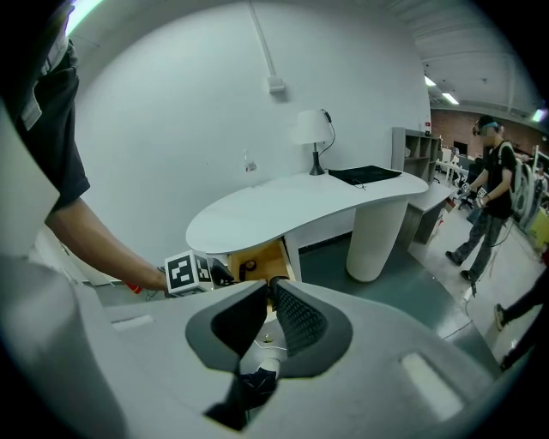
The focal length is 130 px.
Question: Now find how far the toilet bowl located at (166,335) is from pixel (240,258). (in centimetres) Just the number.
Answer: not in view

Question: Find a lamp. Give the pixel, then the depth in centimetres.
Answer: (310,128), 57.9 centimetres

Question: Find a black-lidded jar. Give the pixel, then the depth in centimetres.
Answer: no black-lidded jar in this image

